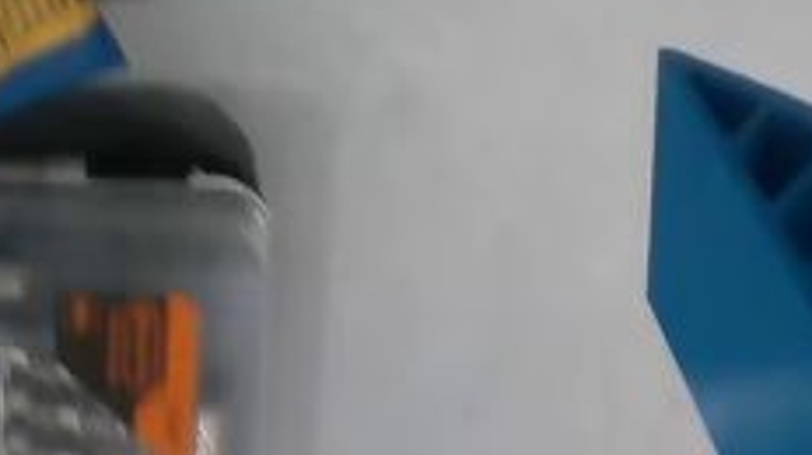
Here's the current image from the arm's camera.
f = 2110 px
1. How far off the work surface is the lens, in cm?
The camera is at 35.1 cm.
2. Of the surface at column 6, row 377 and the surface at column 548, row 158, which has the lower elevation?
It's the surface at column 548, row 158.
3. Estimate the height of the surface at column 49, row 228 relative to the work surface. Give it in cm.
It's 1.9 cm up.
